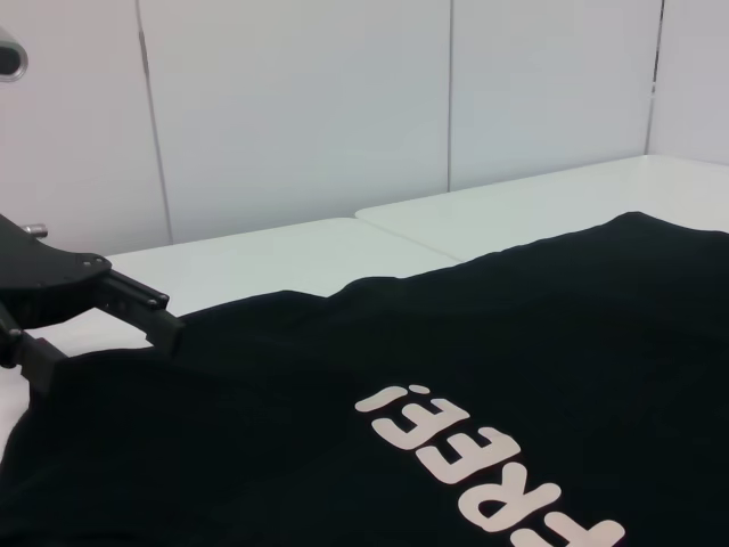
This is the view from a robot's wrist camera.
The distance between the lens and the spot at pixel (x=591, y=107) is 106.0 cm.
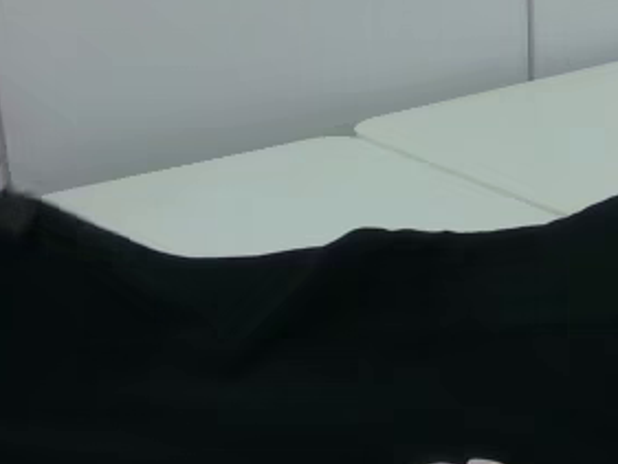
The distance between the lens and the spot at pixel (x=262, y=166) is 83.0 cm.
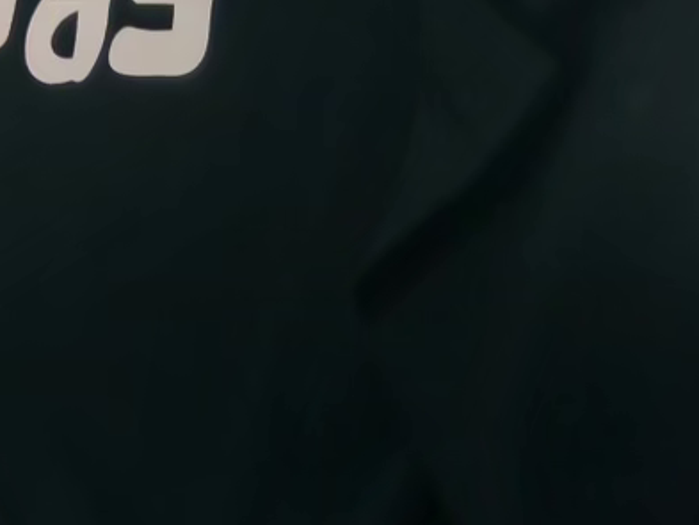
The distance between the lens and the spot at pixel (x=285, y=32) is 27.8 cm.
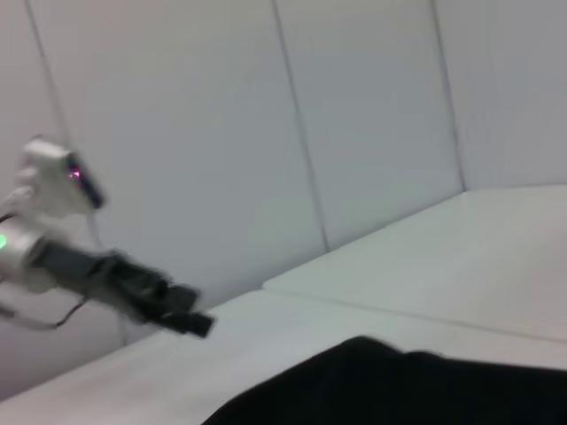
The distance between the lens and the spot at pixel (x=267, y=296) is 83.1 cm.
